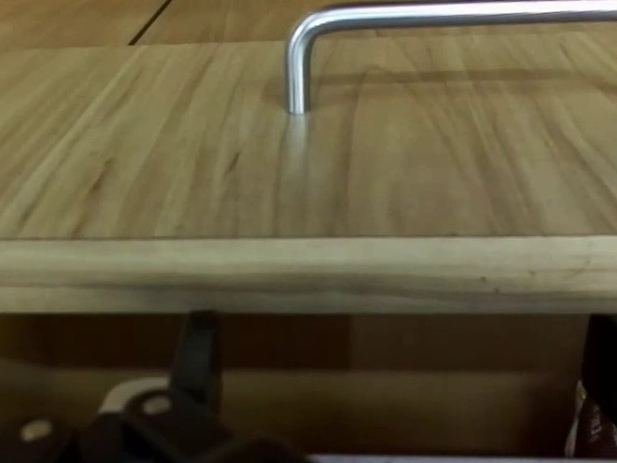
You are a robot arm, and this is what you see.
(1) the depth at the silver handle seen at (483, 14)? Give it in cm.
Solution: 18.8
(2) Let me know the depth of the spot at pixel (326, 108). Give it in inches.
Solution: 8.2
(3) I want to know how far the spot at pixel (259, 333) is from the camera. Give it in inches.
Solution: 11.6
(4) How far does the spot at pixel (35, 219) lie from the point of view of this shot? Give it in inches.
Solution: 6.1
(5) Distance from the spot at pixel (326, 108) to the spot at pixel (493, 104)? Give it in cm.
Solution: 5.0
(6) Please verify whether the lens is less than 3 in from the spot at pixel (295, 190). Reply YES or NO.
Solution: NO
